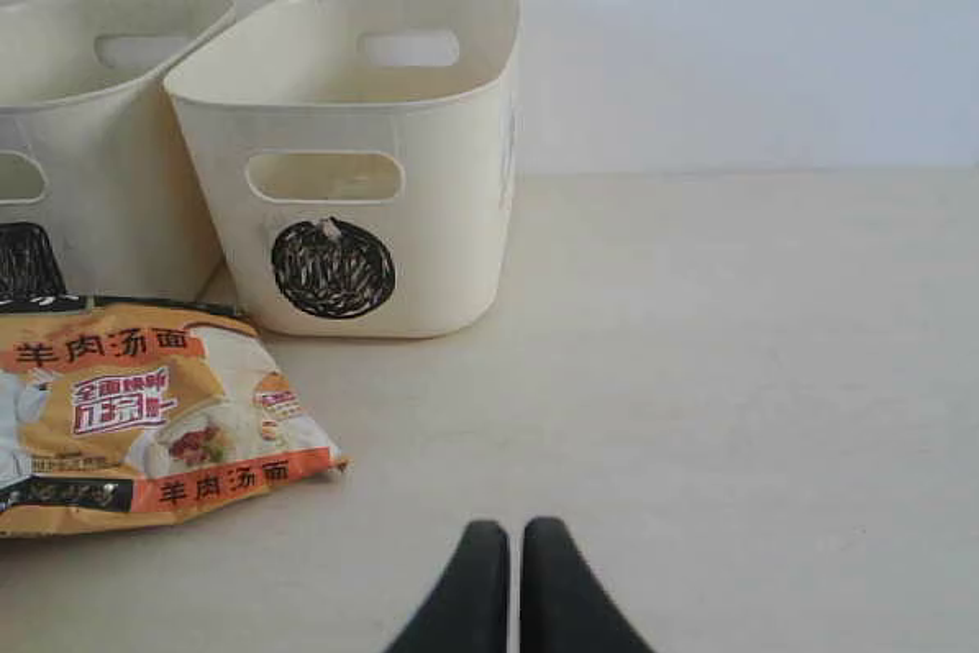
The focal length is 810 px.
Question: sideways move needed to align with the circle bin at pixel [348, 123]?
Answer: 79 millimetres left or so.

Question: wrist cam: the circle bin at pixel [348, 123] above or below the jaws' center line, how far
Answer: Target offset 42 millimetres up.

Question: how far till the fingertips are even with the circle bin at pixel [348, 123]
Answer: Roughly 305 millimetres.

